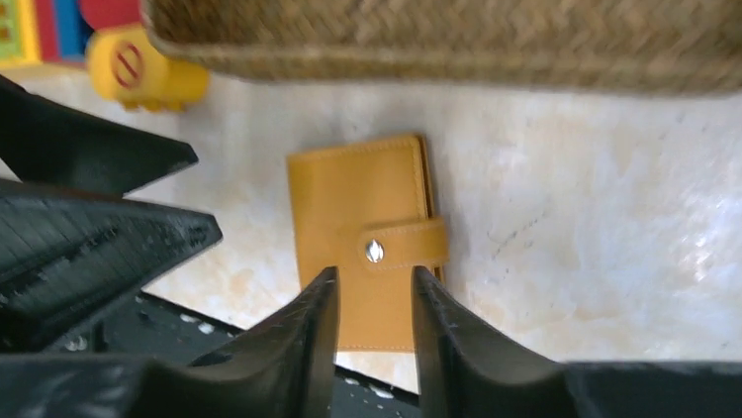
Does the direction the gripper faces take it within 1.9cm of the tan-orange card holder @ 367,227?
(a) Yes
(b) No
(b) No
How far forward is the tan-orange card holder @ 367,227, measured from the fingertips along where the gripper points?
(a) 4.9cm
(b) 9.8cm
(a) 4.9cm
